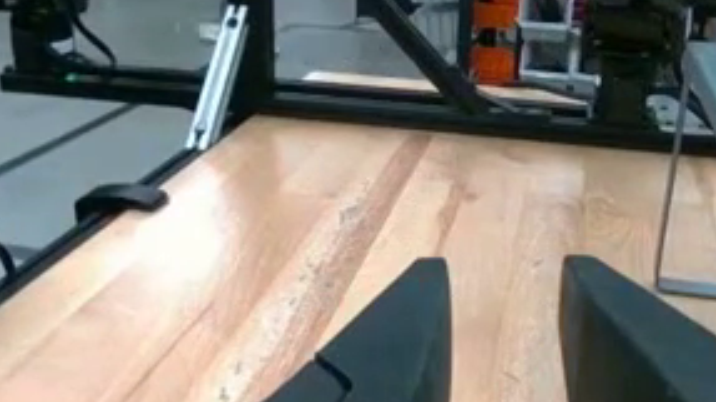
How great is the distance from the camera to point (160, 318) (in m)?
0.459

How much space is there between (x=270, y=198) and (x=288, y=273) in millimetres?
115

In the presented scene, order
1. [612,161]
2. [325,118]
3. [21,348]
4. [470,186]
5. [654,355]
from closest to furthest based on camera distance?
[654,355] → [21,348] → [470,186] → [612,161] → [325,118]

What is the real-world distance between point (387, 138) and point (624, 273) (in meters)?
0.287

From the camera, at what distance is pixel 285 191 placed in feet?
2.041

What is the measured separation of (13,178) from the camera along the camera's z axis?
8.431 feet

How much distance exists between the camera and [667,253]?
1.771ft

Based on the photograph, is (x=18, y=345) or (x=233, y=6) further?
(x=233, y=6)

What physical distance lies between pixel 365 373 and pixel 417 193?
0.557 meters

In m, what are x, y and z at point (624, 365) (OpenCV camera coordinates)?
(0.026, 0.016, 0.078)

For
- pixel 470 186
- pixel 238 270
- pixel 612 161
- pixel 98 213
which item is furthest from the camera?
pixel 612 161

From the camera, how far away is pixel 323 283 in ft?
1.627

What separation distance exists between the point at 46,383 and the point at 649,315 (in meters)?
0.375

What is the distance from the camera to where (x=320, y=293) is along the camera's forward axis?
1.596ft

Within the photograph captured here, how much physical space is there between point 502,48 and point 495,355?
225.0 cm

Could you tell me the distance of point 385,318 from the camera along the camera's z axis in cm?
8.5

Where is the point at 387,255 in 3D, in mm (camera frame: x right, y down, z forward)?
(21, 35, 531)

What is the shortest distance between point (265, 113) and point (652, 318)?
72.4 centimetres

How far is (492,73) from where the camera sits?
258.8cm

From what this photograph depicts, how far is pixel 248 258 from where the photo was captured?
0.525 metres

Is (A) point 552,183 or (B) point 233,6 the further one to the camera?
(B) point 233,6

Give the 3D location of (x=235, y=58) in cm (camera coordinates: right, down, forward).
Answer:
(-11.2, -13.2, 75.3)

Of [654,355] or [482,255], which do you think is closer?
[654,355]
